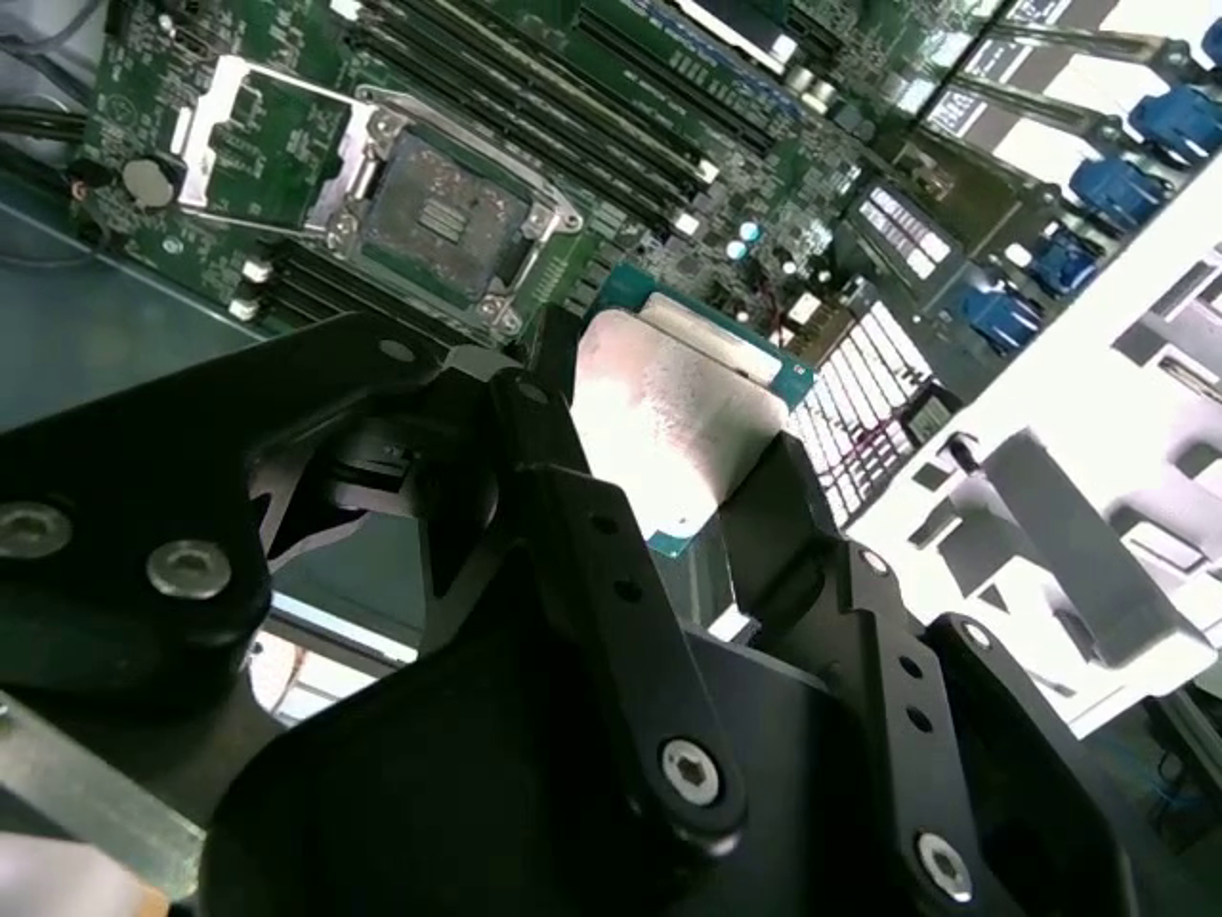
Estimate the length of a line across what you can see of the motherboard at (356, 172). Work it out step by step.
Real size ≈ 32.5 cm
Endpoints: (79, 172), (862, 172)
Size in pixels = 862 - 79 = 783 px
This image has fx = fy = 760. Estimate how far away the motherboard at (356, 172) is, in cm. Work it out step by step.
Depth = focal length · real size / size in pixels = 760 · 32.5 / 783 = 31.5 cm
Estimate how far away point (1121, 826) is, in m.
0.09
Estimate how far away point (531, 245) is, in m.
0.33
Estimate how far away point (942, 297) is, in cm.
22.5
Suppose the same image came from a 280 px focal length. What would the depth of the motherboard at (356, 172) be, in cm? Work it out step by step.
Depth = focal length · real size / size in pixels = 280 · 32.5 / 783 = 11.6 cm
